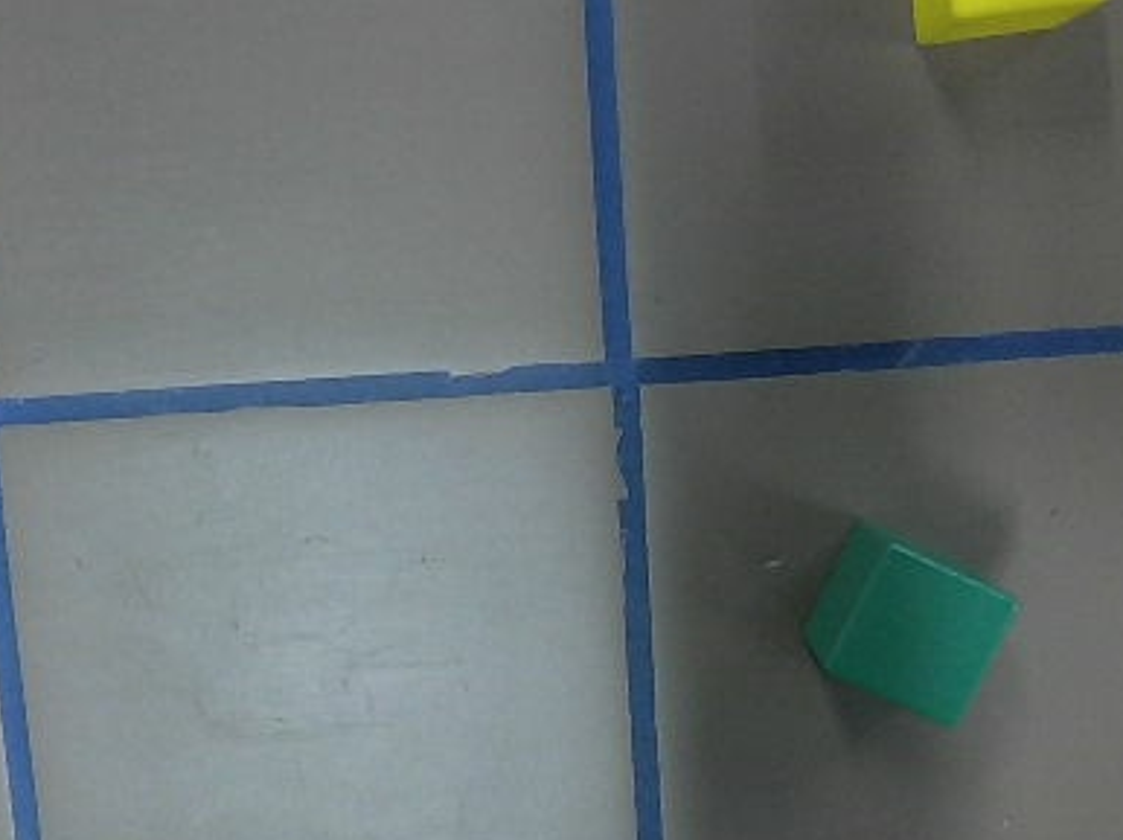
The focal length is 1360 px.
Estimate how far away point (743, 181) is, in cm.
48.1
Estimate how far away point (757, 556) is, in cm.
51.1
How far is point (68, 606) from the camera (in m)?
0.524
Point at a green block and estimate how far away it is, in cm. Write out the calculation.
Position in the image: (912, 629)
Endpoints: (828, 588), (987, 667)
Size in the image = sqrt((987 - 828)**2 + (667 - 588)**2) = 178 px
Actual size ~ 6.1 cm
Distance = focal length * actual size / size in the image = 1360 * 6.1 / 178 = 46.6 cm
